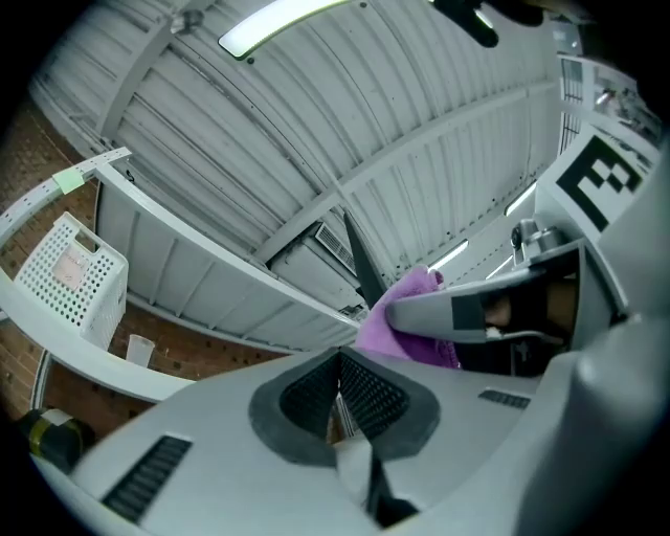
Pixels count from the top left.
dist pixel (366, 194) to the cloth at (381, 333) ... 5 ft.
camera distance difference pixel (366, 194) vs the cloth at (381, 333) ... 5 ft.
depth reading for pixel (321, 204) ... 4 ft.
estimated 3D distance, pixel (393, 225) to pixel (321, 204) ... 3 ft.
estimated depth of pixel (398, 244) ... 7 ft.
